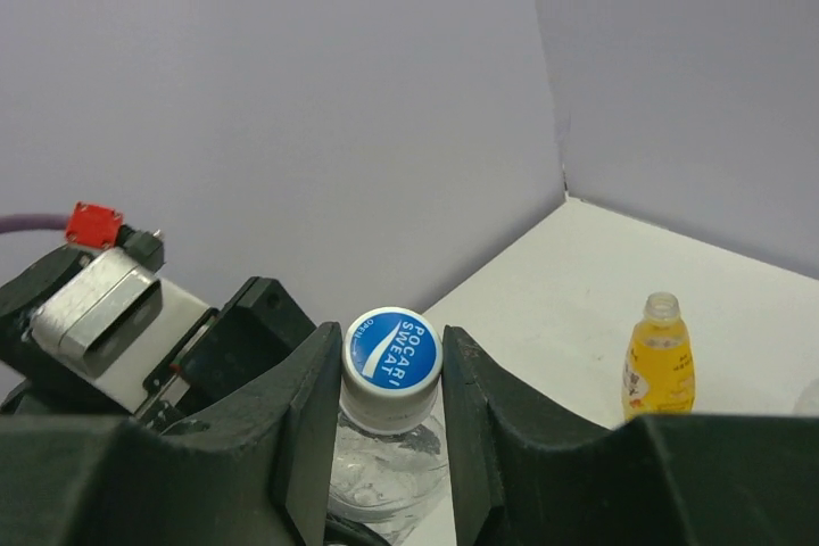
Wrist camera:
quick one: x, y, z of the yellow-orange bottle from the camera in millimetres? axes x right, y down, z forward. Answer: (259, 103, 496)
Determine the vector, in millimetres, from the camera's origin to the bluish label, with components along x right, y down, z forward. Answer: (-2, 19, 140)
